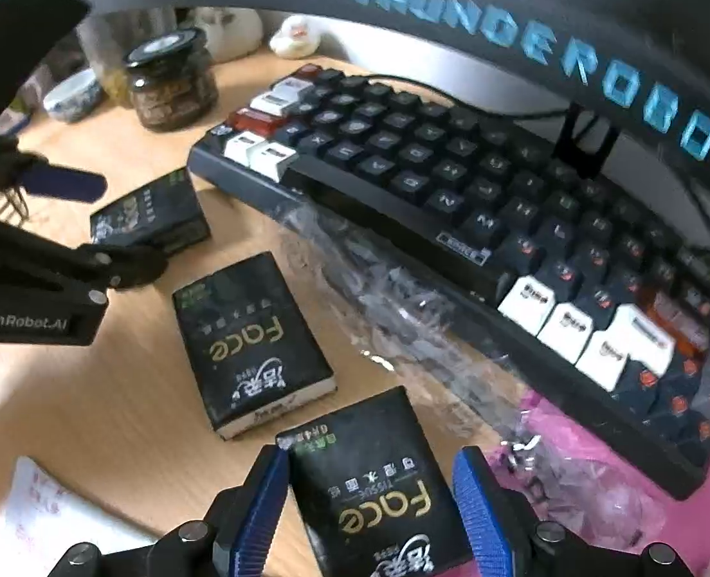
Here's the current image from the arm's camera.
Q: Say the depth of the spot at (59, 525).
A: 10.5 cm.
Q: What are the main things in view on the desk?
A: Black tissue packs, keyboard, lidded jar, clear plastic, white paper-like item, small duck-like figure
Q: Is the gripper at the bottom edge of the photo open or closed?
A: The gripper is open, with a gap between its two blue-padded jaws.
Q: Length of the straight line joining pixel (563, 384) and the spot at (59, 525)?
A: 20.9 cm.
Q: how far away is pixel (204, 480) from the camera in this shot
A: 12.8 cm.
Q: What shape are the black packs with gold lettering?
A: They are rectangular blocks.
